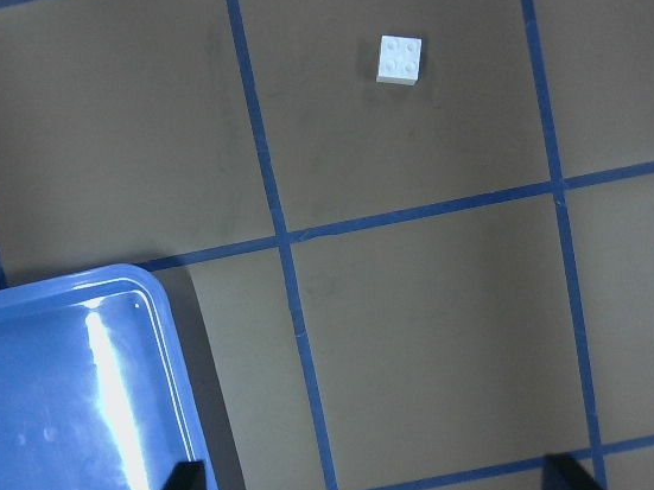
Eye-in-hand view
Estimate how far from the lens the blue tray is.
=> 48.4 cm
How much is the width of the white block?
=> 3.1 cm
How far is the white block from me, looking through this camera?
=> 43.6 cm
